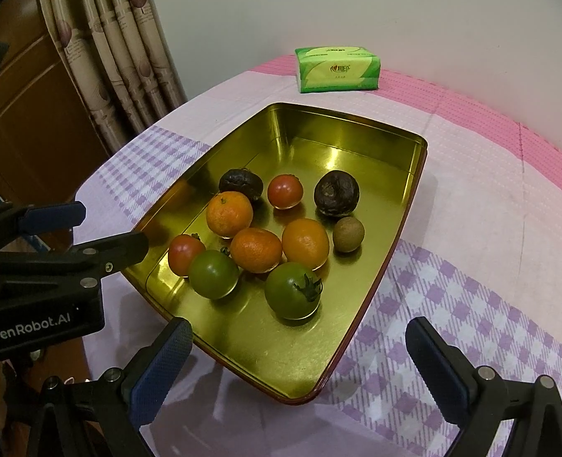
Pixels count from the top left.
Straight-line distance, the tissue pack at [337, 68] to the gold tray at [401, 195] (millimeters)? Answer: Around 257 mm.
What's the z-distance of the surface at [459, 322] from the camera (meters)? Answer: Around 0.144 m.
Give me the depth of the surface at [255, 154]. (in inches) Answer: Around 11.1 in.
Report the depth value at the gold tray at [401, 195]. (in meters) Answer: Around 0.221 m.
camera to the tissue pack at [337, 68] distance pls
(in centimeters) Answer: Around 34.4 cm.
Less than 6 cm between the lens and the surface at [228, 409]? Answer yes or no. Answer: No.
